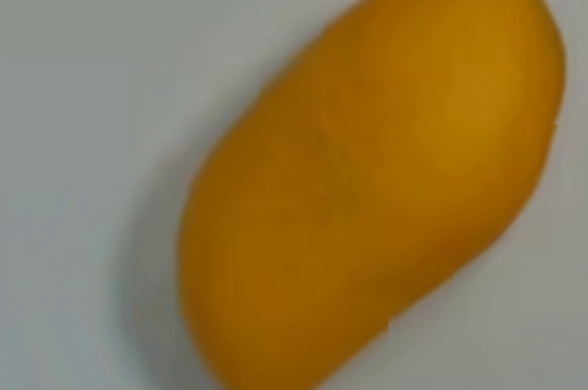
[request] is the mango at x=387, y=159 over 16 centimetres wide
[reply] no
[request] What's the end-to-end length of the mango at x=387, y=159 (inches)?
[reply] 4.6 inches
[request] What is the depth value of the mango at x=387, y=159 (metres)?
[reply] 0.288 metres
